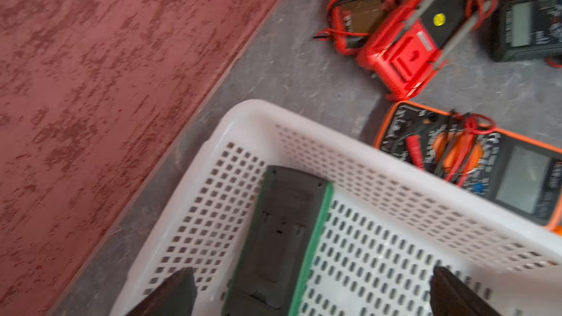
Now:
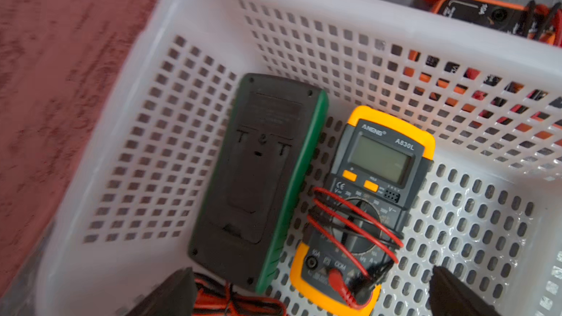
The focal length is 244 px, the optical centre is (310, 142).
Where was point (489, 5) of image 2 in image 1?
[426, 111]
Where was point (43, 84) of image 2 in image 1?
[103, 153]
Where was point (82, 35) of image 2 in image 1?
[137, 116]
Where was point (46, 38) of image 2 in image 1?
[113, 121]
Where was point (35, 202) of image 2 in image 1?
[76, 247]
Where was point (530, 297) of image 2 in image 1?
out of view
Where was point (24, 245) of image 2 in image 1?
[59, 286]
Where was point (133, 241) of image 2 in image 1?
hidden
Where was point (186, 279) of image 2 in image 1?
on the gripper
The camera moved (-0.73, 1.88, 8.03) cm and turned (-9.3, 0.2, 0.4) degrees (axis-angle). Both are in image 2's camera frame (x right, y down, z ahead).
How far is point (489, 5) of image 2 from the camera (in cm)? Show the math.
In image 1: (426, 111)
Lens distortion: small, but non-square pixels can throw off triangulation
Depth ≈ 18.4 cm
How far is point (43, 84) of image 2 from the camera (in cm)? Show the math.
In image 1: (103, 153)
Lens distortion: small
Corrected for the turn = (103, 153) rotated by (9.3, -0.2, -0.4) degrees = (100, 115)
Parallax in x = 100 − 43 = 57 px
Pixels from centre = 100 − 310 = -210 px
Depth = (focal length × move right − pixels from centre × move ahead) ÷ parallax = (244 × (-0.73) − (-210) × 8.03) ÷ 57 = (-178.12 − (-1686.3)) ÷ 57 = 1508.18 ÷ 57 = 26.5 cm
